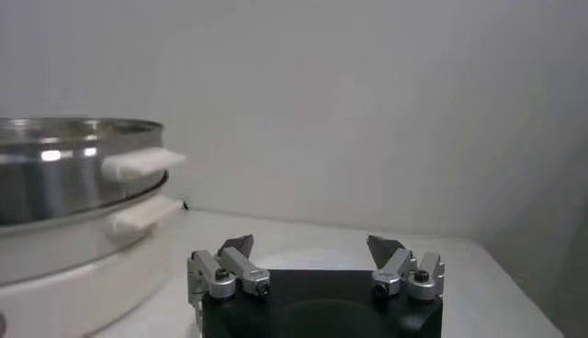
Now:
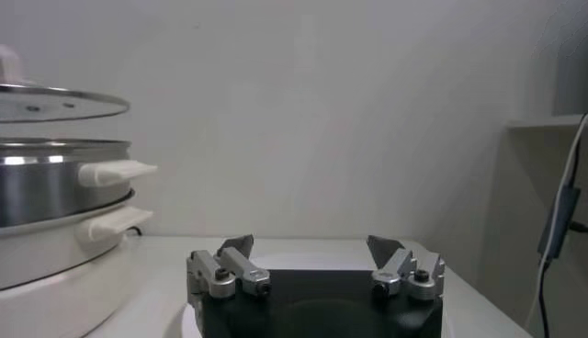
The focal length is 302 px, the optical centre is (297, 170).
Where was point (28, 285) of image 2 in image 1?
[59, 274]
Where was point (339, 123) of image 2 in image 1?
[397, 104]
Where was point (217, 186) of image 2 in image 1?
[260, 167]
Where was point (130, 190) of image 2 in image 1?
[165, 175]
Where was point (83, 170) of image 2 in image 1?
[106, 164]
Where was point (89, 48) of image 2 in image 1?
[139, 20]
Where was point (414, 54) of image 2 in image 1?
[503, 19]
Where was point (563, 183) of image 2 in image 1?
out of view
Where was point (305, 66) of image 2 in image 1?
[361, 37]
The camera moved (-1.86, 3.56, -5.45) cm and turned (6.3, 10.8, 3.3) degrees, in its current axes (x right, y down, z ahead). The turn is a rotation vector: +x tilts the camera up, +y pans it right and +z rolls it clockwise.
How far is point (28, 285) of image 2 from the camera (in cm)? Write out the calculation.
Same point in image 1: (59, 274)
Lens distortion: small
Without the rotation = (59, 274) rotated by (-6.3, -10.8, -3.3) degrees = (-59, 358)
Shift in x = -59 - 28 = -87 px
Pixels from centre = -59 - 297 = -356 px
Depth = (focal length * move right - pixels from centre * move ahead) / shift = (302 * (-1.86) - (-356) * (-5.45)) / (-87) = (-561.72 - 1940.2) / (-87) = -2501.92 / (-87) = 28.8 cm
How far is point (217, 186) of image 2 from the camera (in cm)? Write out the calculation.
Same point in image 1: (260, 167)
Lens distortion: small
Without the rotation = (260, 167) rotated by (-6.3, -10.8, -3.3) degrees = (201, 205)
Shift in y = 205 - 186 = 19 px
Pixels from centre = 205 - 170 = 35 px
Depth = (focal length * move down - pixels from centre * move ahead) / shift = (302 * 3.56 - 35 * (-5.45)) / 19 = (1075.12 - (-190.75)) / 19 = 1265.87 / 19 = 66.6 cm
